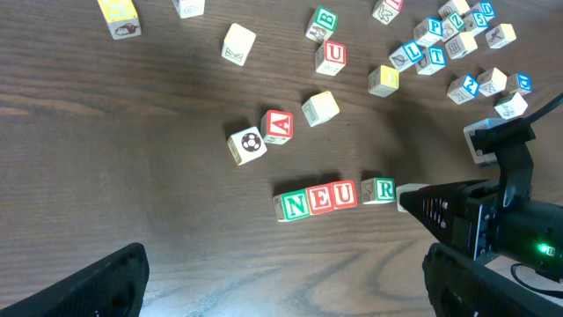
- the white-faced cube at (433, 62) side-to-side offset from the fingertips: 22 centimeters right
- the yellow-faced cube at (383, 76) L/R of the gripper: Right
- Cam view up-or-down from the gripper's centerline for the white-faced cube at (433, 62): Up
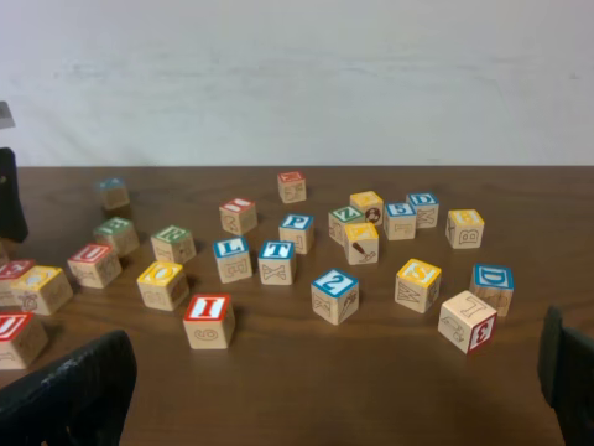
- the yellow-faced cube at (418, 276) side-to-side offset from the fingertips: 7 centimeters right
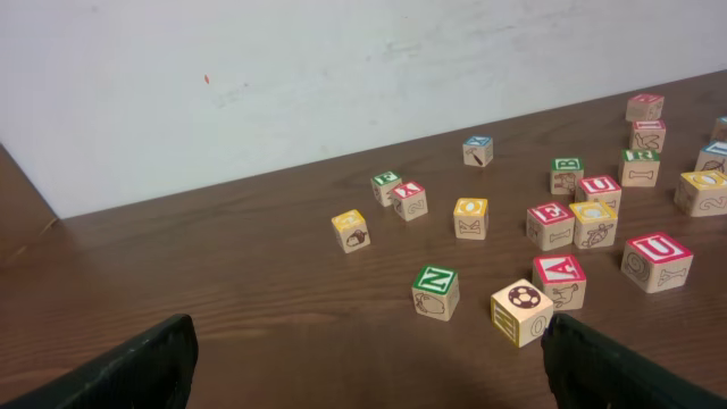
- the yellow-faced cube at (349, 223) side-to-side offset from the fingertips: 2 centimeters left
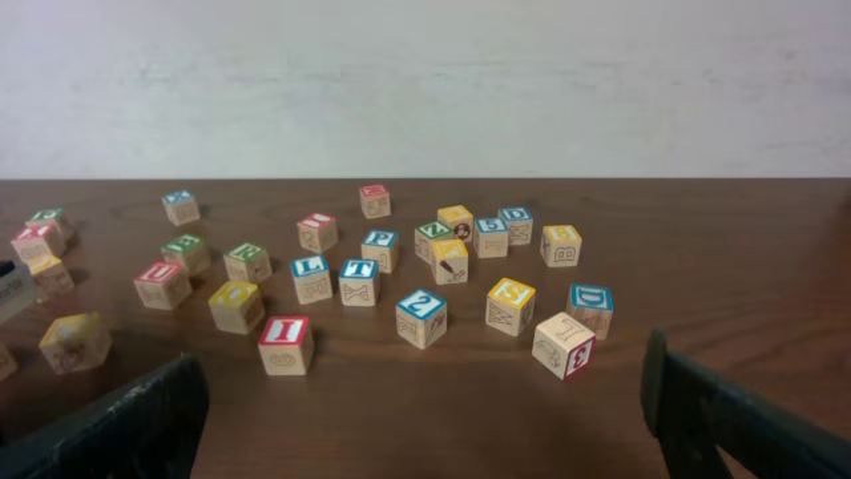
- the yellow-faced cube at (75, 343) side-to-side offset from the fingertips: 25 centimeters left
